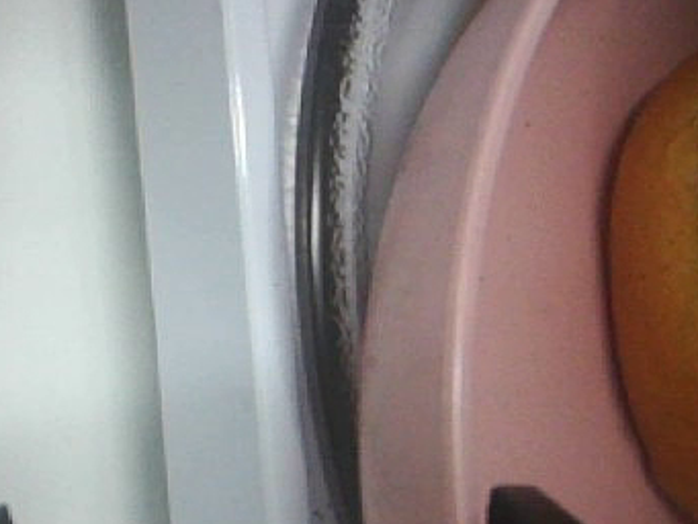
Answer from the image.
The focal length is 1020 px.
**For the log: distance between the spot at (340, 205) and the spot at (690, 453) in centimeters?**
7.6 cm.

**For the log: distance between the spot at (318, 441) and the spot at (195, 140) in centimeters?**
5.0 cm.

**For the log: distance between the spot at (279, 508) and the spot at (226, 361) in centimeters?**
2.4 cm.

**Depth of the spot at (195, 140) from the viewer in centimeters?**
15.9 cm.

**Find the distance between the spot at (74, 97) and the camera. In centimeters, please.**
18.5 cm.

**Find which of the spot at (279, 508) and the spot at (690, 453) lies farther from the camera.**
The spot at (690, 453).

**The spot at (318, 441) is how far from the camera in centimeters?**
15.5 cm.

